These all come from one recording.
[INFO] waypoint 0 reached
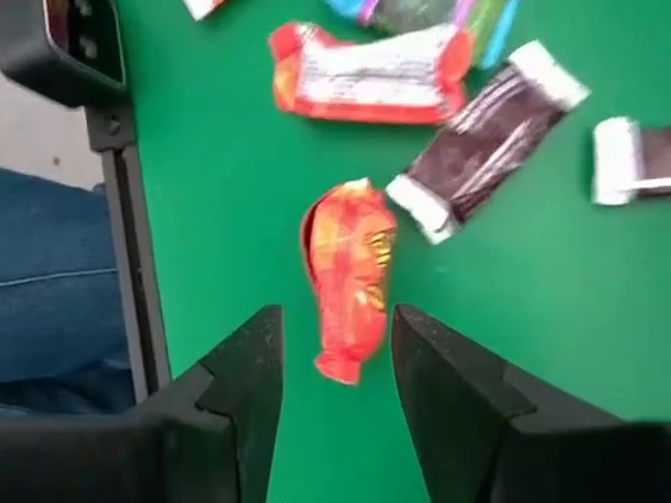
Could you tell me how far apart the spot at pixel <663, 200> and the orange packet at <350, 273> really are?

Roughly 12.0 centimetres.

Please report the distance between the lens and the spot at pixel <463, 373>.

The depth is 7.5 centimetres.

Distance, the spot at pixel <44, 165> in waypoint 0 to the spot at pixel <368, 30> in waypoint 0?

I'd say 120.3 centimetres.

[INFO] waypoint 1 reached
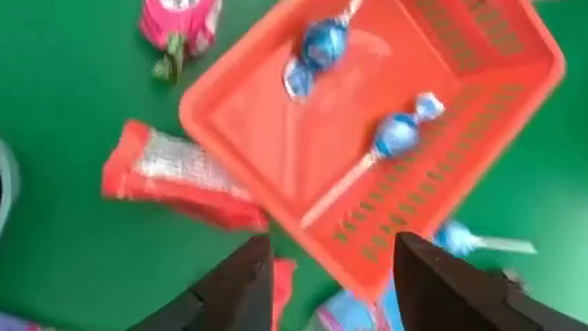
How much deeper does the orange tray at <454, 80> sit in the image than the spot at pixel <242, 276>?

It's 17.6 centimetres deeper.

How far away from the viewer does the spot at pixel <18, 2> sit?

18.5 centimetres.

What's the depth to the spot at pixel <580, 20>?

About 29.5 centimetres from the camera.

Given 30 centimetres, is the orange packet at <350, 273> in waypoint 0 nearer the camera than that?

yes

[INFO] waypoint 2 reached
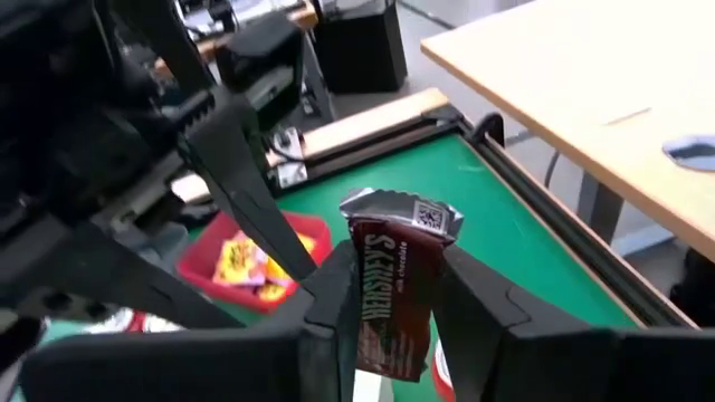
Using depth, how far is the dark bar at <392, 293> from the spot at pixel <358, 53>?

About 258.1 centimetres.

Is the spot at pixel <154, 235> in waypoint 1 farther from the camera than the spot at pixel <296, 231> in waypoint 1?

yes

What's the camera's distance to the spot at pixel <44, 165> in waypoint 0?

Looks like 110.6 centimetres.

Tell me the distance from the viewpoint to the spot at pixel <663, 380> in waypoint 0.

It's roughly 17.7 centimetres from the lens.

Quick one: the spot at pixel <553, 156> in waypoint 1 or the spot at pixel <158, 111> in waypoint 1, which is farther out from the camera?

The spot at pixel <553, 156> in waypoint 1, it's more distant.

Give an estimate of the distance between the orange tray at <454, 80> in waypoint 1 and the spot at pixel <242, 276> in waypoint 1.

About 21.5 centimetres.

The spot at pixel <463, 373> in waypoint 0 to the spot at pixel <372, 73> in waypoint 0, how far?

About 12.9 centimetres, straight-line.

